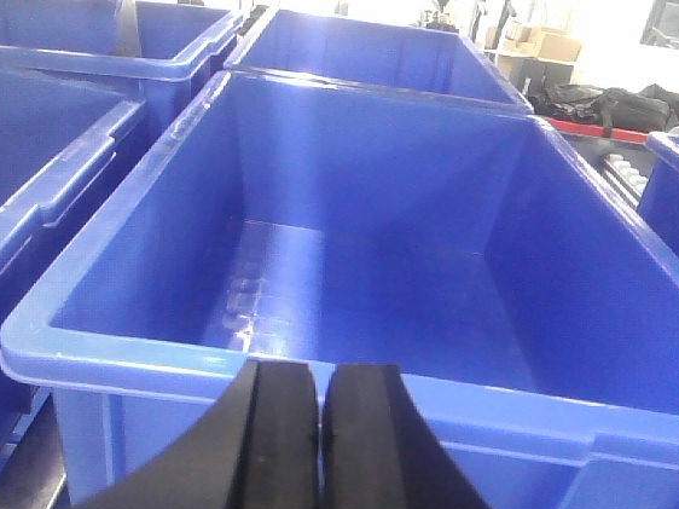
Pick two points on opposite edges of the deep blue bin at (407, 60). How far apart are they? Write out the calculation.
True span ≈ 33.3 cm
Edges: (246, 36), (500, 74)
Span in pixels = √((500 − 246)² + (74 − 36)²) = 257 px
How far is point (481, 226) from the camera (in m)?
0.668
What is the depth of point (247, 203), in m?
0.662
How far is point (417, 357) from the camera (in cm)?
51.1
